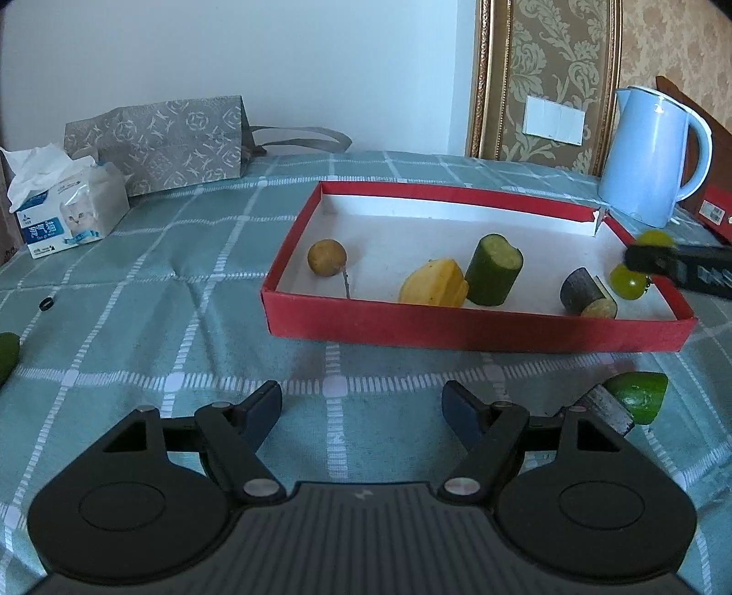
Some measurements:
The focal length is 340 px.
### What's the minimum gripper opening that fits around the brown round fruit, in cm? Use a full sentence.
To fit around the brown round fruit, the fingers should spread 2.8 cm.

### i need the depth for the cucumber chunk
Measure in cm. Tell me briefly.
The depth at the cucumber chunk is 20.7 cm.

### Tell me which of the box and the grey paper bag is more distant from the lens. Use a full sentence.
Depth comparison of the box and the grey paper bag: the farther is the grey paper bag.

### What's the depth to the brown round fruit, in cm? Use a full sentence.
Seen from the camera, the brown round fruit lies at a depth of 23.5 cm.

